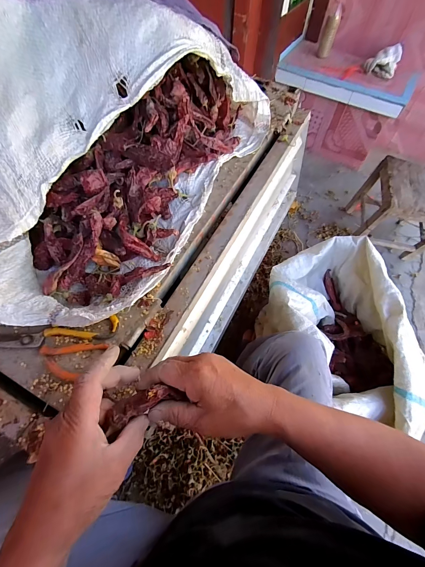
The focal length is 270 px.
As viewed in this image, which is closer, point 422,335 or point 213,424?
point 213,424

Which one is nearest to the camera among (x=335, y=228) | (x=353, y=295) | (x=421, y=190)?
(x=353, y=295)

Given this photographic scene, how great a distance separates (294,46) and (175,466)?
1926 mm

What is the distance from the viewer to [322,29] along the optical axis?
4.306ft

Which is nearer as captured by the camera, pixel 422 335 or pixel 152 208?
pixel 152 208

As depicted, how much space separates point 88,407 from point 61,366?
0.554 feet

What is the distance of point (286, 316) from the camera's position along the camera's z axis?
2.275ft

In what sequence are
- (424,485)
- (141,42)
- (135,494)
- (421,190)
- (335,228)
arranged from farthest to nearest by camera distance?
(335,228) → (421,190) → (135,494) → (141,42) → (424,485)

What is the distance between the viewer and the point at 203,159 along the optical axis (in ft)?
1.691

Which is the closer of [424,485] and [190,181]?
[424,485]

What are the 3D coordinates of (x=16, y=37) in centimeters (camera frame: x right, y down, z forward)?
(-26.9, -33.8, 37.1)

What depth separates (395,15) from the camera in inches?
45.70

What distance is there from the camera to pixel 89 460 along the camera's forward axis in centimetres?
21.7

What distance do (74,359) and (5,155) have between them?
0.282m

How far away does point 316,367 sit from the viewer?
1.678ft

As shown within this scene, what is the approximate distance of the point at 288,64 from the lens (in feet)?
4.372

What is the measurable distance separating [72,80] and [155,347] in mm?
416

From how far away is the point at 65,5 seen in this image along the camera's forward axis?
38.5 centimetres

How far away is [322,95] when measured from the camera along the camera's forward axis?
130.0 cm

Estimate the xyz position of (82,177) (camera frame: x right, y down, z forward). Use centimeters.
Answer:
(-20.1, -16.3, 41.7)

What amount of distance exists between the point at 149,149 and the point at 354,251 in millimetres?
695

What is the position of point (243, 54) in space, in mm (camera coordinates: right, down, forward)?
(139, -1035, 1221)

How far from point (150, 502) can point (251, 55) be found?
178.7cm
